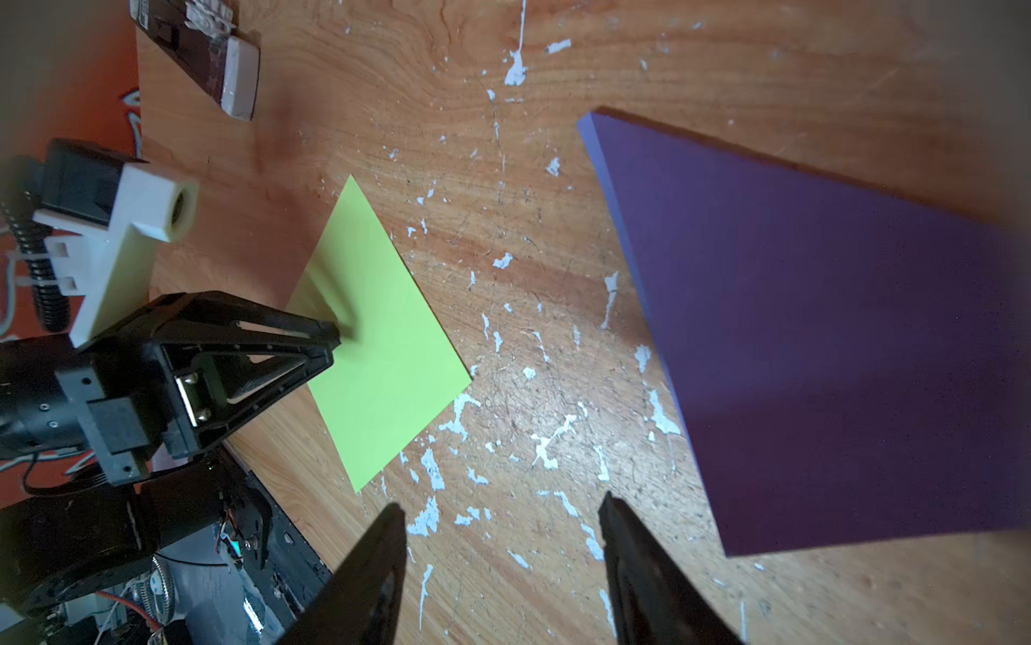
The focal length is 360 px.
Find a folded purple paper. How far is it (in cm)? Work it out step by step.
Position in the image: (836, 334)
Edge pixels: (795, 165), (833, 545)
Size in the image = sqrt((833 - 795)**2 + (545 - 165)**2) = 382 px
Physical size ~ 10.9 cm
Distance = focal length * physical size / size in the image = 360 * 10.9 / 382 = 10.3 cm
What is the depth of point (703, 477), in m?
0.129
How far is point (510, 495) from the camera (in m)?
0.181
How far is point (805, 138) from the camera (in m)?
0.106
